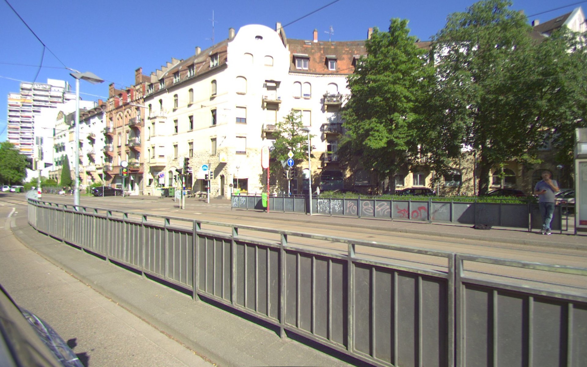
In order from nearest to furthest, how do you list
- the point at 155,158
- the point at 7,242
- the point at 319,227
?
the point at 7,242 < the point at 319,227 < the point at 155,158

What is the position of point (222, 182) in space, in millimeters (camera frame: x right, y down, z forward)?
(-7943, 38, 36189)

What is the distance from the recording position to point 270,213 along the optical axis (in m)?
16.3

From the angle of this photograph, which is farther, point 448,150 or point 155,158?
point 155,158

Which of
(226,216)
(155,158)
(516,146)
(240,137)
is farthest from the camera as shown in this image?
(155,158)

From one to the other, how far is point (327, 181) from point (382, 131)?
2344 cm

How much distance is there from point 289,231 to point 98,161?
6444cm

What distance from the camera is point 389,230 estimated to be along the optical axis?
10078 millimetres

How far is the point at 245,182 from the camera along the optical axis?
133 ft

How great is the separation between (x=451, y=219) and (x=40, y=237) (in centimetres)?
1265

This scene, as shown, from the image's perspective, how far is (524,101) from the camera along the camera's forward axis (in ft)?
51.1

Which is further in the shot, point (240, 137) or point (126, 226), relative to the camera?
point (240, 137)

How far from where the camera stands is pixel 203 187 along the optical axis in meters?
38.7

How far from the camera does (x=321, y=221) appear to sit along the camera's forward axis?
12.0 metres

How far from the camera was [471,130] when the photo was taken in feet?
59.9

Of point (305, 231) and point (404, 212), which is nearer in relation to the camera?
point (305, 231)

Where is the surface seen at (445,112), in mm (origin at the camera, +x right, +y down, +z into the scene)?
(10330, -4468, 20111)

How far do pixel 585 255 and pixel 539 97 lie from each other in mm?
11406

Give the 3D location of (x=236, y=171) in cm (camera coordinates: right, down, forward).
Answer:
(-597, -123, 3483)

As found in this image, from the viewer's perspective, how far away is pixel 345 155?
32021mm

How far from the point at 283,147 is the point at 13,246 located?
82.9ft

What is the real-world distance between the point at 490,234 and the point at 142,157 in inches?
1973

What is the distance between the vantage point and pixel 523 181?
1267 inches
